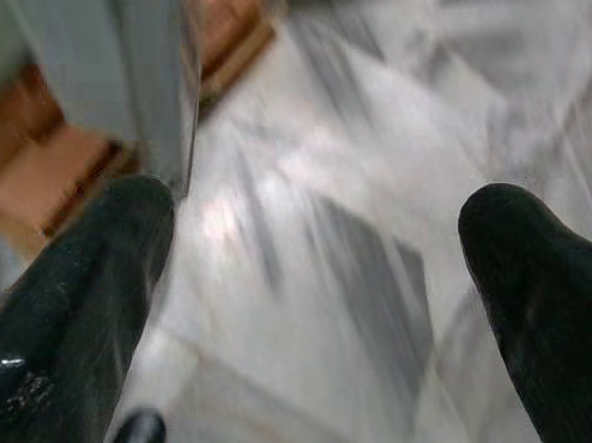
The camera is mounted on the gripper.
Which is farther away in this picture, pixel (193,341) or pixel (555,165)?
Pixel (555,165) lies farther out.
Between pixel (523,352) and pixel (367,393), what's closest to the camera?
Pixel (523,352) is closer to the camera.
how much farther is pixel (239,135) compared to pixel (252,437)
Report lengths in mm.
About 139 mm further away.
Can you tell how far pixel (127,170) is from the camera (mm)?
About 725 mm.
